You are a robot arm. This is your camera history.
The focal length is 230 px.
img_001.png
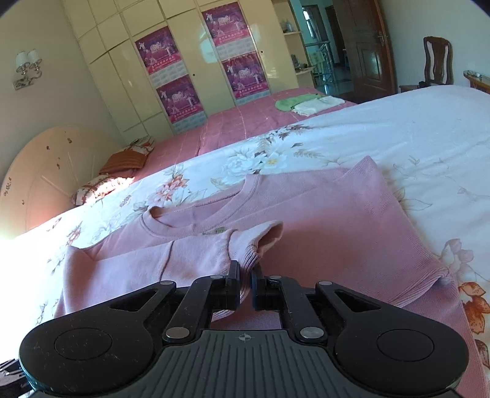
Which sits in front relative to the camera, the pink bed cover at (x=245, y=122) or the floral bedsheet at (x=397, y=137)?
That's the floral bedsheet.
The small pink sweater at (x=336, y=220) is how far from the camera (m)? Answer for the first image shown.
Approximately 0.23 meters.
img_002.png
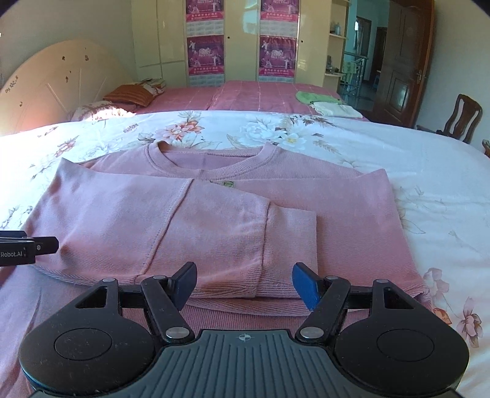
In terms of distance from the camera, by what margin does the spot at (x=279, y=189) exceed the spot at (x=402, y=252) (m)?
The spot at (x=279, y=189) is farther by 0.08 meters.
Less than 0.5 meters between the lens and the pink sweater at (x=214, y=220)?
Yes
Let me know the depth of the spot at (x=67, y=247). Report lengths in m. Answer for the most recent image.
Estimated at 0.20 meters.
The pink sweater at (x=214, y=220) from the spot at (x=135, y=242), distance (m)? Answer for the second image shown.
Looks like 0.08 meters.
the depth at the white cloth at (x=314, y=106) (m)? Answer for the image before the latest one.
Around 1.20 meters.
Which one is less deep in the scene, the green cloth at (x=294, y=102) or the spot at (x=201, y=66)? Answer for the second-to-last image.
Closer: the green cloth at (x=294, y=102)
